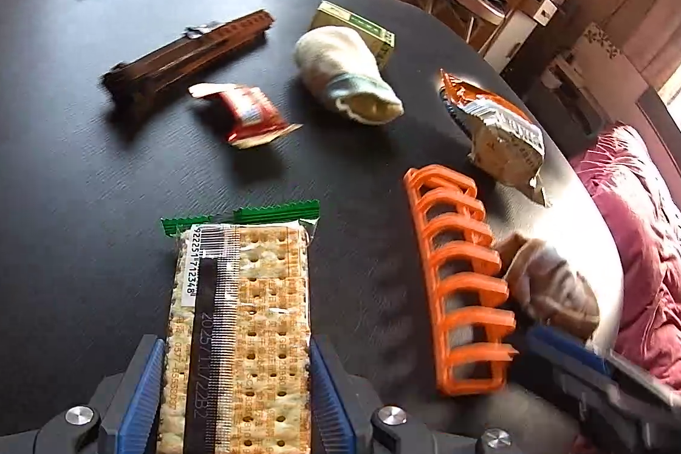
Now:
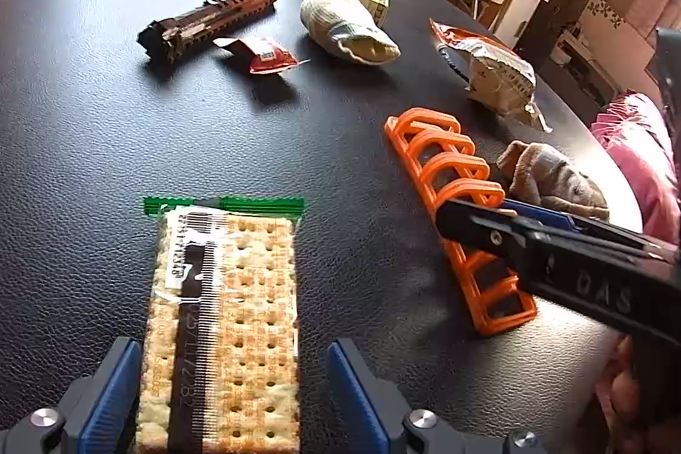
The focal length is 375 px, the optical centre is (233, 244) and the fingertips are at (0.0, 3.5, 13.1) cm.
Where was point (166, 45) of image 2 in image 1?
[134, 96]
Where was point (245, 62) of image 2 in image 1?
[225, 124]
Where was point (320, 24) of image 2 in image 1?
[318, 73]
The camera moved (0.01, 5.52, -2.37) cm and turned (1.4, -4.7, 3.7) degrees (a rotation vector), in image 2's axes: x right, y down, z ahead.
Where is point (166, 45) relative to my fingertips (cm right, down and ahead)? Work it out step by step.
In image 1: (134, 96)
Lens distortion: too large to triangulate
Depth ~ 20.9 cm
Right of the camera ~ -4.2 cm
Down from the camera ~ -12.5 cm
From the fingertips = (right, down, depth) - fingertips = (-4.2, -12.5, 20.9) - (0.0, 3.5, 13.1) = (-4.2, -16.0, 7.8) cm
Is that point where the fingertips would close? no
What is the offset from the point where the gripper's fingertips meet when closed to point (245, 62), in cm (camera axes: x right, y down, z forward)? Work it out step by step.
In image 1: (225, 124)
Lens distortion: too large to triangulate
Depth ~ 22.1 cm
Right of the camera ~ 0.8 cm
Down from the camera ~ -11.7 cm
From the fingertips = (right, down, depth) - fingertips = (0.8, -11.7, 22.1) - (0.0, 3.5, 13.1) = (0.8, -15.2, 9.0) cm
Is that point where the fingertips would close? no
